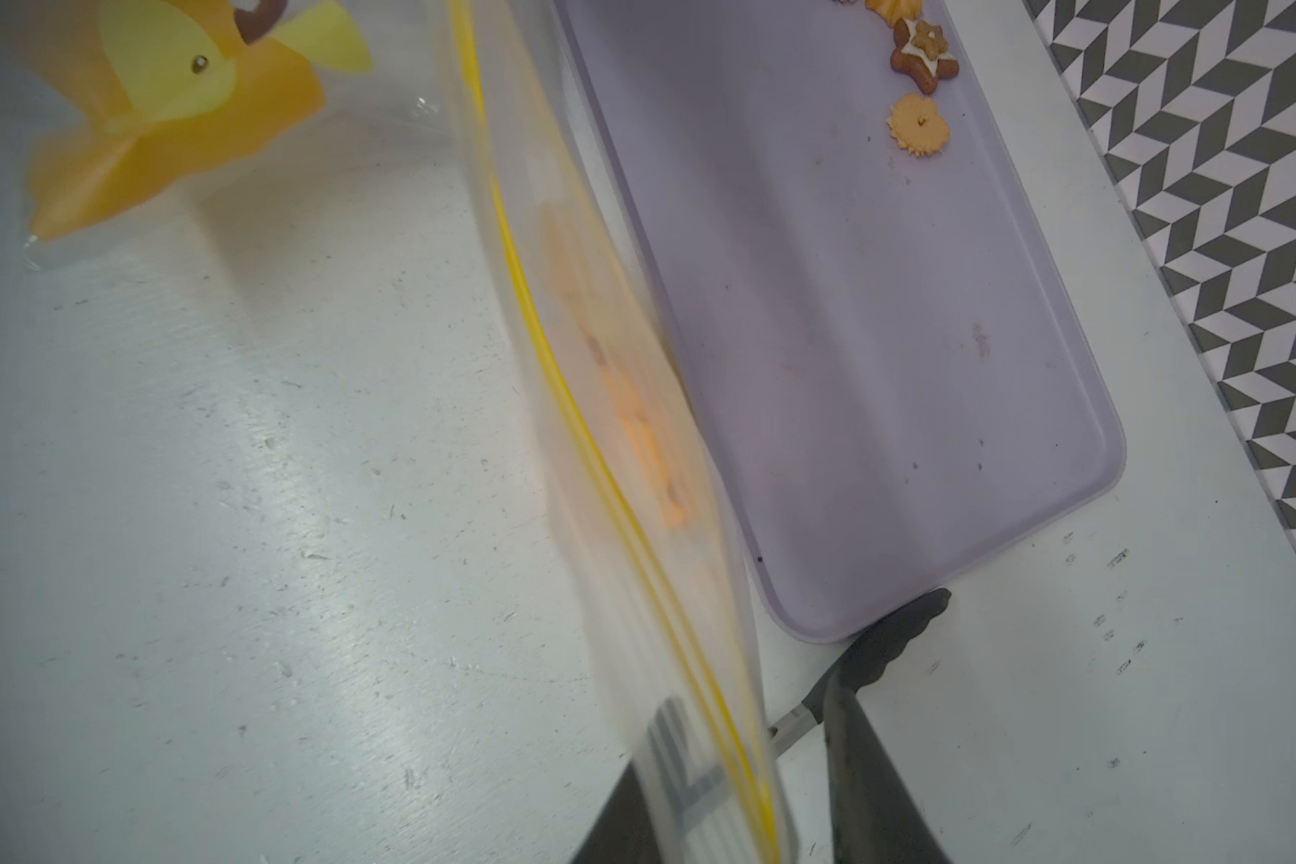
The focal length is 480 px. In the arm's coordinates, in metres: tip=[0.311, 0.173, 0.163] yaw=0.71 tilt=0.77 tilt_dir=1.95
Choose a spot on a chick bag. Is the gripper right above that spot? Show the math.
Chick bag: at (171, 127)
Where the gripper would land: (621, 634)
Gap right in the picture ~ -0.176 m
Gap up in the picture ~ 0.170 m
Picture right, in the arm's axes = (cos(yaw), sin(yaw)) = (cos(0.71), sin(0.71)) = (0.758, 0.652)
Picture up, in the arm's axes = (-sin(yaw), cos(yaw)) = (-0.652, 0.758)
Move = gap right * picture right + gap up * picture up = -0.176 * (0.758, 0.652) + 0.170 * (-0.652, 0.758) = (-0.244, 0.014) m
Goal = tip + move = (0.311, 0.173) + (-0.244, 0.014) = (0.067, 0.187) m
Distance to move = sqrt((-0.244)**2 + 0.014**2) = 0.244 m
Lined up (within 0.02 m)? 0.244 >= 0.02, so no
